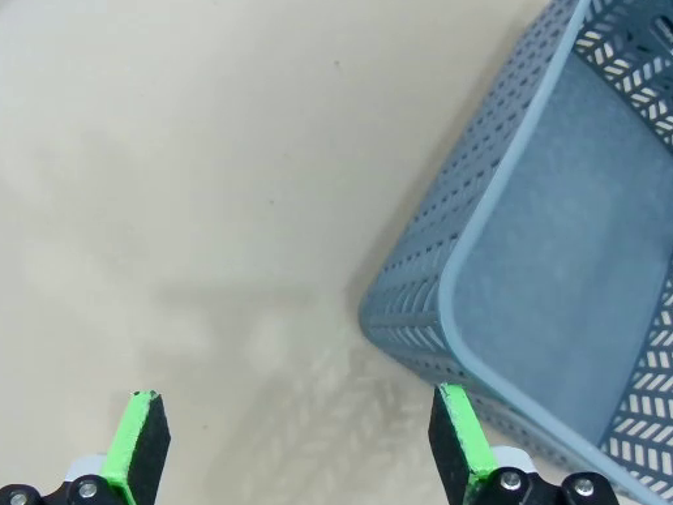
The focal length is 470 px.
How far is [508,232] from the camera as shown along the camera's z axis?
0.281m

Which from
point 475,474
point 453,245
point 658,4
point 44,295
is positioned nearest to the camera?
point 475,474

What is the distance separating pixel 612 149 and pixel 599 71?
68 mm

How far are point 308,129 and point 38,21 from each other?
194mm

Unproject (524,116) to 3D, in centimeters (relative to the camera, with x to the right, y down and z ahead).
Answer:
(6.5, -4.7, 15.2)

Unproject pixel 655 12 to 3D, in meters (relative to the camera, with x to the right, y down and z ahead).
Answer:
(0.224, -0.170, 0.247)

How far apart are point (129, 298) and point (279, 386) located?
91mm

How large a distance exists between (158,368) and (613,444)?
0.294 metres

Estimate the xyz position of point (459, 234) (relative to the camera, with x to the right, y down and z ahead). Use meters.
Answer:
(0.038, -0.006, 0.144)

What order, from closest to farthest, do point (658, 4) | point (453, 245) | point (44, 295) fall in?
point (453, 245) < point (44, 295) < point (658, 4)

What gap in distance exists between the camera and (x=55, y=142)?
0.757 feet

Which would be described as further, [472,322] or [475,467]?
[472,322]

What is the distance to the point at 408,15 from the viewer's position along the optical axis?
29.7cm

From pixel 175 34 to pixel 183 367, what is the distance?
195 mm

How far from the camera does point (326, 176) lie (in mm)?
263

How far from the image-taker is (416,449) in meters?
0.251

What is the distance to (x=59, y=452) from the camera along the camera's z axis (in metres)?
0.206

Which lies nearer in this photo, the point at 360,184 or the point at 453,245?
the point at 453,245

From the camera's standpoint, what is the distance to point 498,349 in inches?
10.58

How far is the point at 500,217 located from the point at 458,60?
0.365 feet

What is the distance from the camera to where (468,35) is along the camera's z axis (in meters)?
0.306

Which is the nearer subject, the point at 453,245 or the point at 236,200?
the point at 453,245

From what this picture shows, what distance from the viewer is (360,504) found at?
23.9 cm
